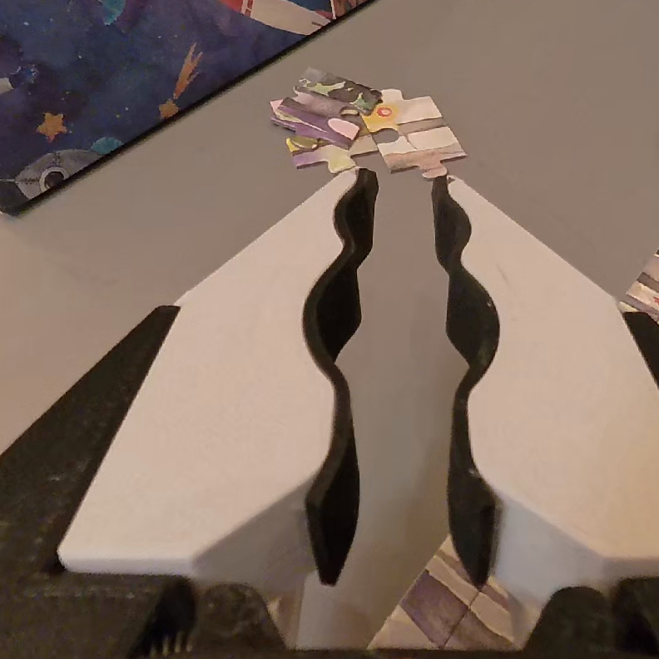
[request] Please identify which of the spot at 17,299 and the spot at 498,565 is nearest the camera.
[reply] the spot at 498,565
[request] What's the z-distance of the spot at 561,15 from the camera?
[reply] 291mm
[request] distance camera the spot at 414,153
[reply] 240mm
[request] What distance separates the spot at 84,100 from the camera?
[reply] 213mm
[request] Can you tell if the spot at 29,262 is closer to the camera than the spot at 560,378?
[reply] no
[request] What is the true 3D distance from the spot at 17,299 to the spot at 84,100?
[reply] 64mm
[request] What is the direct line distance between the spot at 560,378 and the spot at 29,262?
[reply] 173mm
